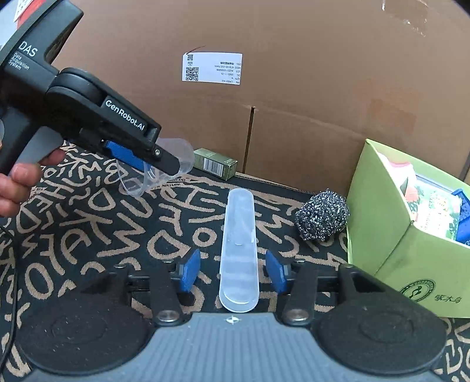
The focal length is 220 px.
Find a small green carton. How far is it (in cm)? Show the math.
Location: (216, 163)
Opposite edges: (210, 174), (217, 153)
Apparent size = sqrt((217 - 210)^2 + (174 - 153)^2) = 22 px
Real size: about 3.1 cm
Depth = focal length * real size / apparent size = 220 * 3.1 / 22 = 31.0 cm
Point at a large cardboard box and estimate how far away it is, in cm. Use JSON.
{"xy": [294, 88], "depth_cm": 24.0}
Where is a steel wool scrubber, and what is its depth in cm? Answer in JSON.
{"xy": [322, 216], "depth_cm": 21.3}
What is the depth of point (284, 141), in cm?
28.3
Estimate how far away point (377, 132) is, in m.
0.245
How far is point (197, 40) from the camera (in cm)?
22.2
